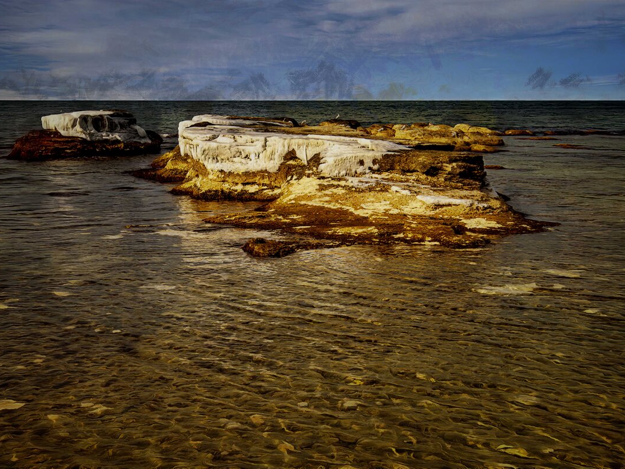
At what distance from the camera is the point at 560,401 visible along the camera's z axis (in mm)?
2868

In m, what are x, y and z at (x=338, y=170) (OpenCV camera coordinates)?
(0.42, -1.02, 8.38)

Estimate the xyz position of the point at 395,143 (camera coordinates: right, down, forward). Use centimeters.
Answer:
(141, -153, 881)

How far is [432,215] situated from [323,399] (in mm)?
4566

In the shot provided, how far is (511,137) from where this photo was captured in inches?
1229

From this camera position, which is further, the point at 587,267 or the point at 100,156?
the point at 100,156

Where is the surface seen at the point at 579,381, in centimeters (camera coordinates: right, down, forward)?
(157, 87, 307)

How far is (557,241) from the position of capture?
643 cm

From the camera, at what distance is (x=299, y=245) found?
6138mm

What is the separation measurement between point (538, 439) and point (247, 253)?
12.9ft

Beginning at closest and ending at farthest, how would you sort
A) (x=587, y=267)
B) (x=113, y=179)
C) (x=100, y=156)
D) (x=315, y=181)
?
(x=587, y=267) < (x=315, y=181) < (x=113, y=179) < (x=100, y=156)

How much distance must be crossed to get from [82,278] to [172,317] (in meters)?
1.50

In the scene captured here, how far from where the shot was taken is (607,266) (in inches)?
211

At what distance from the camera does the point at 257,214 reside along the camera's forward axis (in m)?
7.80

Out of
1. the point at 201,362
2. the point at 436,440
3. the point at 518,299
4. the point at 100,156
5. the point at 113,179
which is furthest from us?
the point at 100,156

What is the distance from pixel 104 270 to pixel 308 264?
2.06 meters

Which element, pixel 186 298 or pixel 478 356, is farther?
pixel 186 298

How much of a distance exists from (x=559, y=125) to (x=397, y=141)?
42393 millimetres

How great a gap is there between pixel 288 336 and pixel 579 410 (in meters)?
1.84

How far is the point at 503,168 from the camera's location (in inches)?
590

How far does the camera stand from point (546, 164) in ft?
52.4

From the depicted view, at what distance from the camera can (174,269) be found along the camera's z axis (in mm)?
5355

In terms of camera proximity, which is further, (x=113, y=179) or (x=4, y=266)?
(x=113, y=179)
